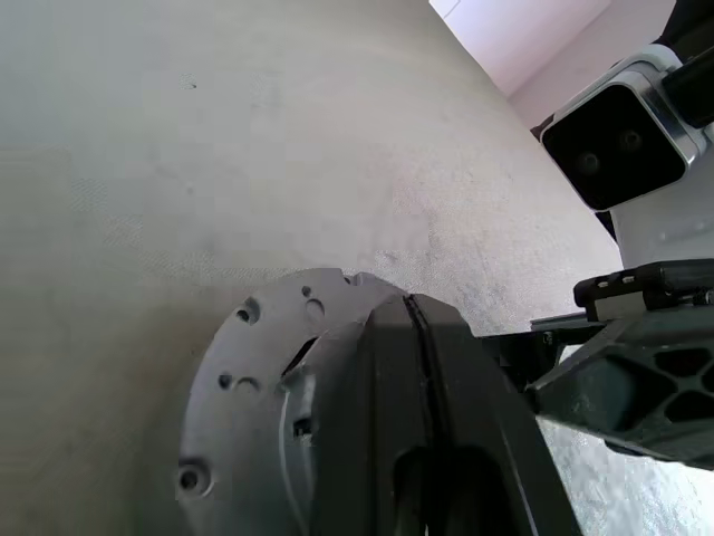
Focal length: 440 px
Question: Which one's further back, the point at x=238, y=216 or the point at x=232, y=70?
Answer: the point at x=232, y=70

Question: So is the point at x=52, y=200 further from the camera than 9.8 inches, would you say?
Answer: no

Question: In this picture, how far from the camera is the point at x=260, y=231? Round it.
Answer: 7 inches

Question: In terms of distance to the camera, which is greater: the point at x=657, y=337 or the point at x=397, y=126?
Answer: the point at x=397, y=126

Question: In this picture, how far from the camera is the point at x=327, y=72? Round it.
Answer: 11 inches

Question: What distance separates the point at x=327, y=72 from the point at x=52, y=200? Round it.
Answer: 8 inches

